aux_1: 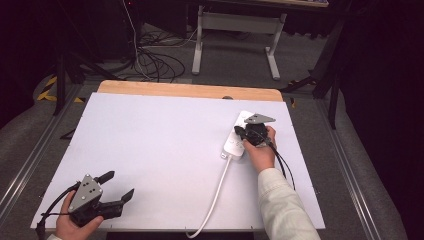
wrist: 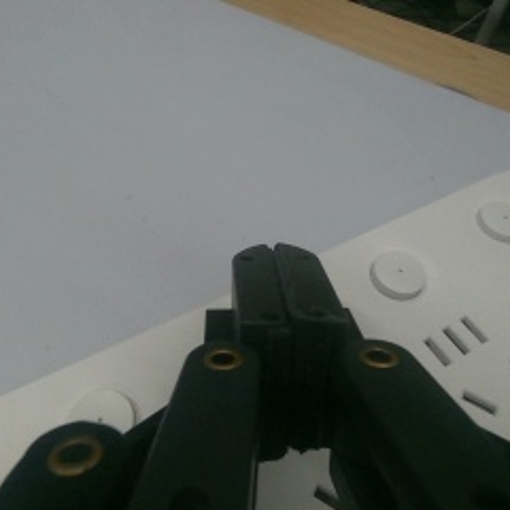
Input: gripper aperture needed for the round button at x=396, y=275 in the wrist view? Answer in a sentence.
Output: I'd say 1.4 centimeters.
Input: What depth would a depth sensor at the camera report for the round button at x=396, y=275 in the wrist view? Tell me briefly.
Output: Close to 12.3 centimeters.
